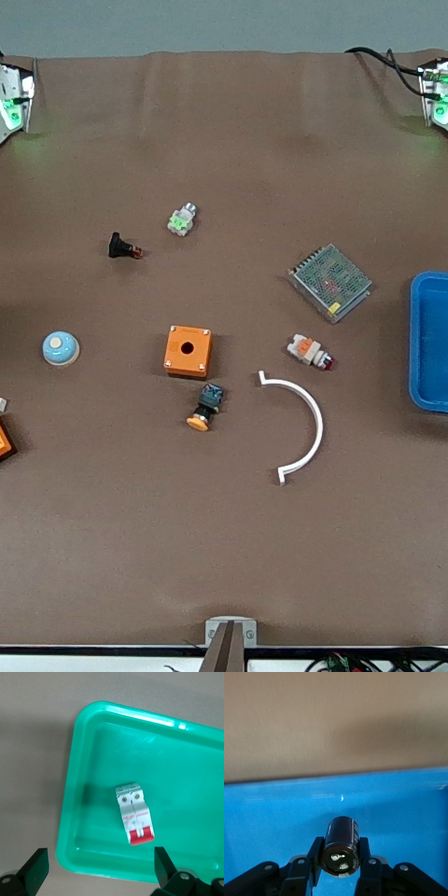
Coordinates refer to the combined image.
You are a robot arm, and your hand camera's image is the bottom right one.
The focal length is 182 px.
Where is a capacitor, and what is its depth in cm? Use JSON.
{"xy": [340, 845], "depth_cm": 13.2}
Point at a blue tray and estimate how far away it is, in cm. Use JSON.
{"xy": [411, 811], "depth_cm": 19.4}
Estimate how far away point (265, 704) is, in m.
0.173
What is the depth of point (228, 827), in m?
0.204
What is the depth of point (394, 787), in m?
0.161
